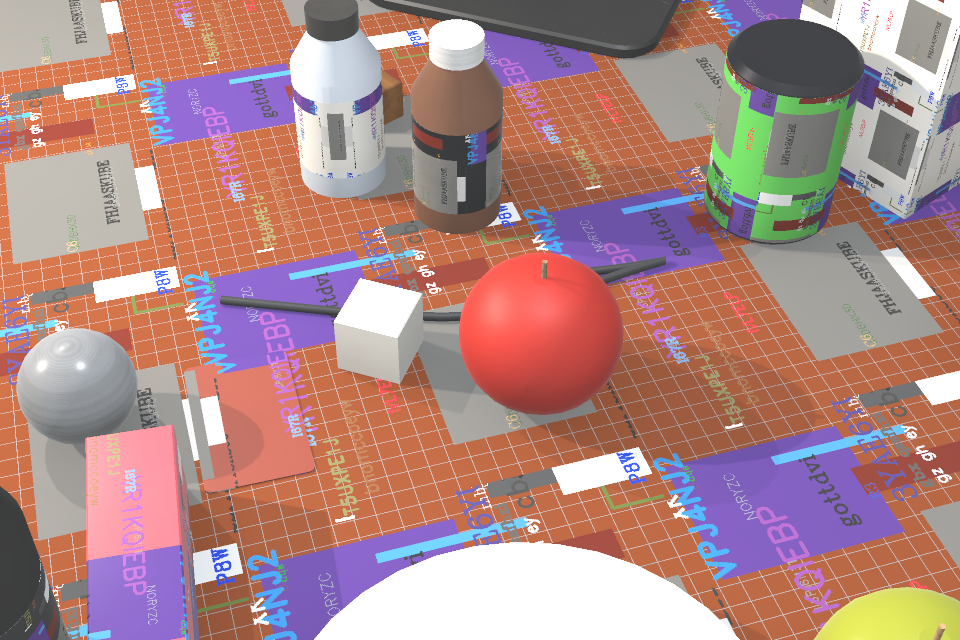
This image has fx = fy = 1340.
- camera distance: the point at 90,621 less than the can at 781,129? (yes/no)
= Yes
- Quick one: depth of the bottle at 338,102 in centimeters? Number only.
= 76.0
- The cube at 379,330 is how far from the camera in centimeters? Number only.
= 67.7
